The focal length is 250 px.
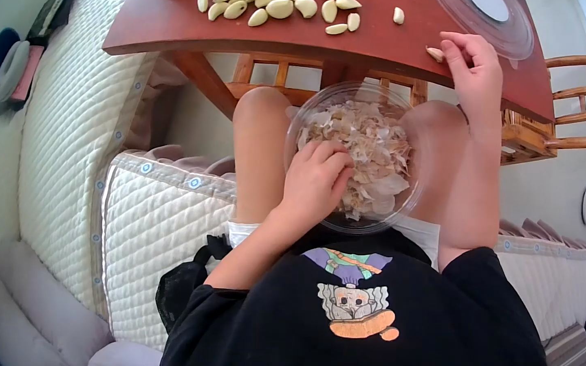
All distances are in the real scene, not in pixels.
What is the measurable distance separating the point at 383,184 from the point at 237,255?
260mm

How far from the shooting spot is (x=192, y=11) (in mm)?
266

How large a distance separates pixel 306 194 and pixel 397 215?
0.599 feet

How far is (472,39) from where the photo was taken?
19.7 centimetres

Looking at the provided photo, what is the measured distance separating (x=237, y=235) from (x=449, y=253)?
0.37 m

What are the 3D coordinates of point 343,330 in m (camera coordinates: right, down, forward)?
(0.044, 0.143, 0.208)

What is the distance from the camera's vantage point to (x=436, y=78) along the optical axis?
25.9 centimetres

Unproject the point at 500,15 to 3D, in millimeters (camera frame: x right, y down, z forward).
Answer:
(328, -277, 229)

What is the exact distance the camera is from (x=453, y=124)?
35.8 cm

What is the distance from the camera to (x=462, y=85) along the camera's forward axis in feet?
0.73

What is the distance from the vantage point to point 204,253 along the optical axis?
1.637 feet

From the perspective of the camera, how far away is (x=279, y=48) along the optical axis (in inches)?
12.86

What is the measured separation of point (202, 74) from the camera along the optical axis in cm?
48.6

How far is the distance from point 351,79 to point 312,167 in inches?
6.79

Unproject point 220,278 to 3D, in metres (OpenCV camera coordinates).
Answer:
(-0.110, 0.142, 0.343)

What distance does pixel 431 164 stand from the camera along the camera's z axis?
1.258ft

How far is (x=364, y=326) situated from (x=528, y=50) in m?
0.49

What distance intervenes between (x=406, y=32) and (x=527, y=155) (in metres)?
0.91
